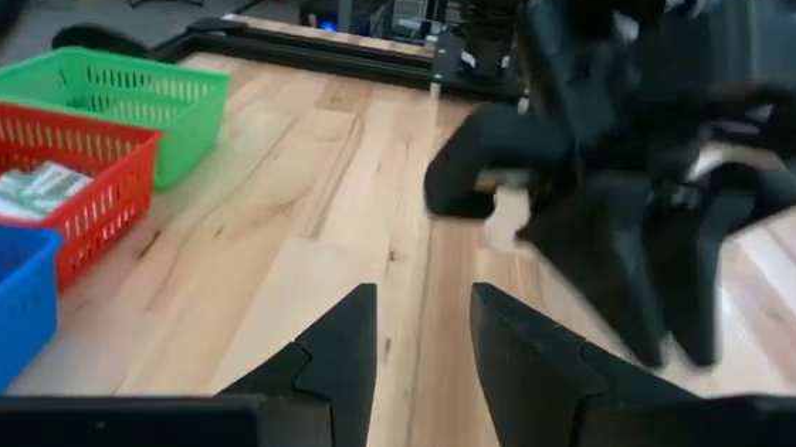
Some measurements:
From the fingertips, how far forward (along the gripper axis) is the blue bin at 17,284?
7.1 cm
The gripper should point straight at the green bin at 165,97. How far must it move in each in-plane direction?
left: 20.2 cm and up: 2.6 cm
State whether the blue bin at 17,284 appears left or right of the gripper.
left
